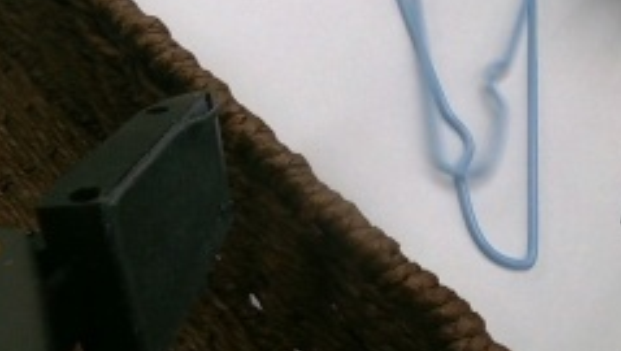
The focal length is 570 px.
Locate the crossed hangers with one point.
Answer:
(419, 14)

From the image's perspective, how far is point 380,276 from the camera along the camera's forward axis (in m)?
0.115

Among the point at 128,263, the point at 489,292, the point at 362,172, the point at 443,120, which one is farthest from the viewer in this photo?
the point at 443,120

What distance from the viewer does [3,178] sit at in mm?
245

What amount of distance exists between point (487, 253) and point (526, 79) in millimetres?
118

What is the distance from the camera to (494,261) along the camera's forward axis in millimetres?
247

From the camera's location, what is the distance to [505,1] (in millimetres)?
342

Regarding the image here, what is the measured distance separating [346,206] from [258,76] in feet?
0.594

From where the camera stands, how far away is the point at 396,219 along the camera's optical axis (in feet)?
0.835

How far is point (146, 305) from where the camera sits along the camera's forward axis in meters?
0.082

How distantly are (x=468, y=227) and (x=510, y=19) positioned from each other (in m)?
0.153

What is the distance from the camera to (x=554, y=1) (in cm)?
34.8

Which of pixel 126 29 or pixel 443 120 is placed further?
pixel 443 120

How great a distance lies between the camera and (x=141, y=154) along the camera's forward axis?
0.278 feet

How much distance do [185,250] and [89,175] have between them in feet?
0.067

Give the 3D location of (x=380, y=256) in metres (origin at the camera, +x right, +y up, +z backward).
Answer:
(0.015, -0.017, -0.115)

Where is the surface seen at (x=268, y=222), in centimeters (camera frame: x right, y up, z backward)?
(-1.0, -1.2, -14.8)

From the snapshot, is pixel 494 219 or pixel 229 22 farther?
pixel 229 22
